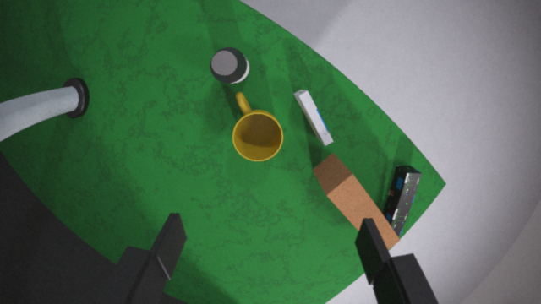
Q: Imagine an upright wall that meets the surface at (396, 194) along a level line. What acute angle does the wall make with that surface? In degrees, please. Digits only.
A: 1
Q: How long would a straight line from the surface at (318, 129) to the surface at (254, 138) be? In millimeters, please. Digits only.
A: 116
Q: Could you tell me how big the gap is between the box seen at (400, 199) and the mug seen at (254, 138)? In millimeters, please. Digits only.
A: 269
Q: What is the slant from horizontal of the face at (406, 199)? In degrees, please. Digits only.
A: 0
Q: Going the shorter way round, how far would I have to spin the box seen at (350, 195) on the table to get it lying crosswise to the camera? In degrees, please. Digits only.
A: 48
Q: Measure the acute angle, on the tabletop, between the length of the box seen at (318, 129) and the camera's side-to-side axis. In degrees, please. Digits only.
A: 60
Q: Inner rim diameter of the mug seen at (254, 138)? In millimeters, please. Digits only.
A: 71
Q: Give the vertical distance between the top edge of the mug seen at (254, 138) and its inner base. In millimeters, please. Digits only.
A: 62
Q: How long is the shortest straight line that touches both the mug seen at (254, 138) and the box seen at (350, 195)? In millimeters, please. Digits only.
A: 94
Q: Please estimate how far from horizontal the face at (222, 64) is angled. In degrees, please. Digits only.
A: 0
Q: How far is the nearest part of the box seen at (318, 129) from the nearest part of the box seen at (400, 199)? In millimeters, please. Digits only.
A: 187
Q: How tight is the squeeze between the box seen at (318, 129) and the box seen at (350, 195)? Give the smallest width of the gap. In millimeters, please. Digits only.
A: 41
